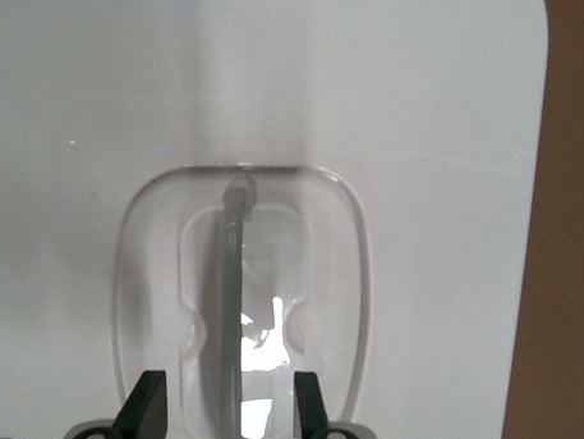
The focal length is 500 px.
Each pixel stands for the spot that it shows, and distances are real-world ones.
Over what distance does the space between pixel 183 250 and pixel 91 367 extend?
0.057 m

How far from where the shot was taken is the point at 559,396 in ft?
1.328

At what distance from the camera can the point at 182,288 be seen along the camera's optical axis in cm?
18.5

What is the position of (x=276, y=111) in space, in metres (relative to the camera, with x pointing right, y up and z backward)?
(-0.006, 0.038, -0.178)

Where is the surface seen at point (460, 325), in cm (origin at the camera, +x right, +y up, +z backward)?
(7.1, -4.5, -21.4)

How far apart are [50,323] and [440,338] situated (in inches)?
6.18

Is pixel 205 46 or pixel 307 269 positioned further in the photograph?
pixel 307 269

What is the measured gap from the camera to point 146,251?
7.04 inches

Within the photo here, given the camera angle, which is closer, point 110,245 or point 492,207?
point 110,245

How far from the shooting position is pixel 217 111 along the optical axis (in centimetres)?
17.4

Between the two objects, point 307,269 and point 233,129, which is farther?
point 307,269

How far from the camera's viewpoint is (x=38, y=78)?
161 millimetres

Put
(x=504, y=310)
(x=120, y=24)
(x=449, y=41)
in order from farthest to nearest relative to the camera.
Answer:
1. (x=504, y=310)
2. (x=449, y=41)
3. (x=120, y=24)

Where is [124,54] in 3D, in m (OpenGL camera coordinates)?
(-0.057, 0.056, -0.165)

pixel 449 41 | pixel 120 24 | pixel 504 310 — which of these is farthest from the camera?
pixel 504 310

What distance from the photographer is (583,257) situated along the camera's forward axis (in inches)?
15.31

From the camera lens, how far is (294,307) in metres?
0.199

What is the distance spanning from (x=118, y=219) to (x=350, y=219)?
8.8cm

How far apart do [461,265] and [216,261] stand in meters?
0.101

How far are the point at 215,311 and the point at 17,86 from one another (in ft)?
0.347

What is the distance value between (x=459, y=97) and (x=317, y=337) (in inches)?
4.25

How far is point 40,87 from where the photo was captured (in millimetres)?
162

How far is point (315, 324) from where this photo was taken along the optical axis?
202mm
